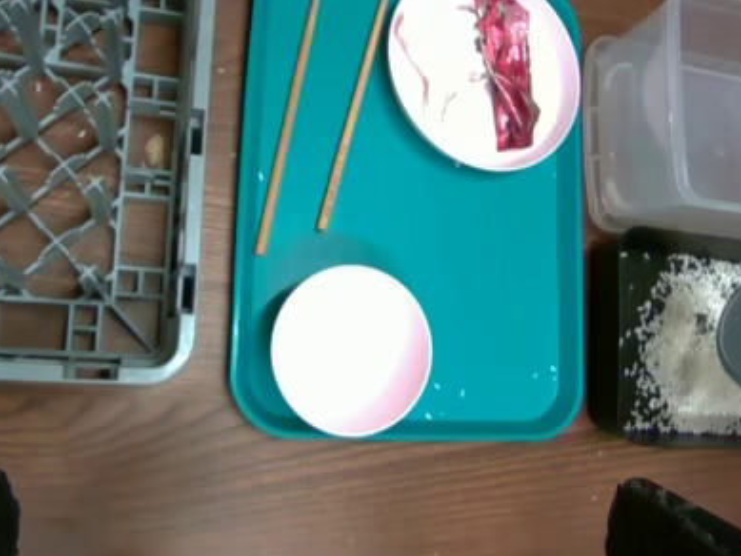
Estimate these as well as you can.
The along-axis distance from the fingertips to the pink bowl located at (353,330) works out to 331 millimeters.
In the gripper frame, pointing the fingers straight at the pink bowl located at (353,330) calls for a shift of 29 millimeters right and 164 millimeters down.
